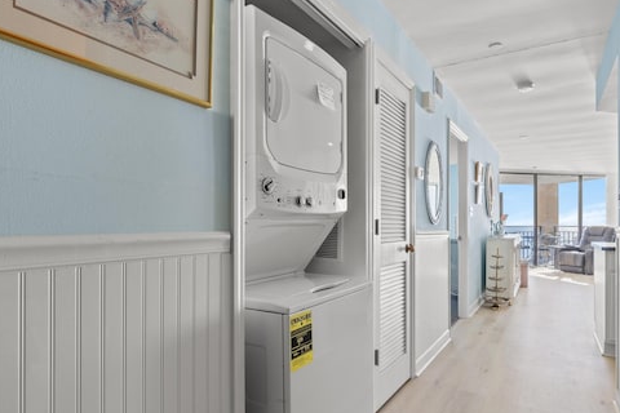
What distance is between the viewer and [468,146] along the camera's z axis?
15.7 ft

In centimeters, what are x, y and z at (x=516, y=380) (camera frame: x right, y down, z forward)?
(140, 118, 271)

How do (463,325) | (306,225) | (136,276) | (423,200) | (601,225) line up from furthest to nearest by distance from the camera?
1. (601,225)
2. (463,325)
3. (423,200)
4. (306,225)
5. (136,276)

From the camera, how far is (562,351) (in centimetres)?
328

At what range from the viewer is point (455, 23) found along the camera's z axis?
2706mm

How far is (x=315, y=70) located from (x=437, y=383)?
7.18ft

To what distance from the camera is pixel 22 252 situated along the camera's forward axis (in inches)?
31.6

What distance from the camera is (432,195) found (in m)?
3.30

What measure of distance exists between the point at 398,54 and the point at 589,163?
7.53m

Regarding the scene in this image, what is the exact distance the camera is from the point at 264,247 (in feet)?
5.53

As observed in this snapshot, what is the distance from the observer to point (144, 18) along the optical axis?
104 cm

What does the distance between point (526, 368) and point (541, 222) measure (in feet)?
26.9

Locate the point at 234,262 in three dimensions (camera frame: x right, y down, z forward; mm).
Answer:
(-240, 179, 1303)

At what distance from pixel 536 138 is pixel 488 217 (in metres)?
1.44

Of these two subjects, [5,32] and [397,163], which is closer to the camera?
[5,32]

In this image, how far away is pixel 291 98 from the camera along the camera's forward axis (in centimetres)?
156

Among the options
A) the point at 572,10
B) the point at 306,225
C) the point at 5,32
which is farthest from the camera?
the point at 572,10

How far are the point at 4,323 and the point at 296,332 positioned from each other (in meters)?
0.83

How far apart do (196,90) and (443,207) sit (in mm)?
2932

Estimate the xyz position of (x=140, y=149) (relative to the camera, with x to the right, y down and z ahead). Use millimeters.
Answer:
(-427, -144, 1040)

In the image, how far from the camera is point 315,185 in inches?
66.2

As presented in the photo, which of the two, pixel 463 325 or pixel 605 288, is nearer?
pixel 605 288

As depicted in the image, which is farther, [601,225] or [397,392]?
[601,225]
